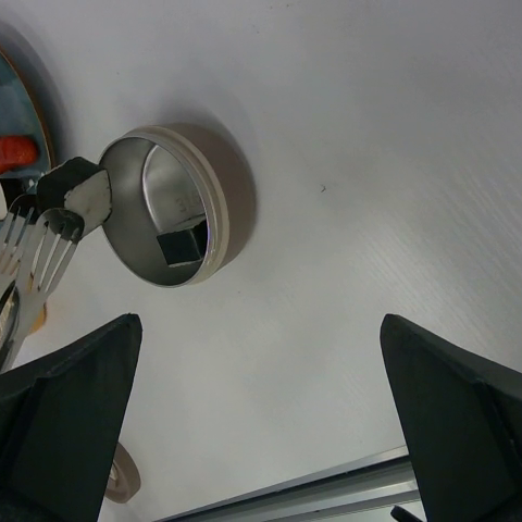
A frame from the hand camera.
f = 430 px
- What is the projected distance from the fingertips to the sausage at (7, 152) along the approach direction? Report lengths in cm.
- Approx. 25.4 cm.
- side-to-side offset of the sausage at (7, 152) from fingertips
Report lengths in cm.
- I'd say 23.8 cm left.
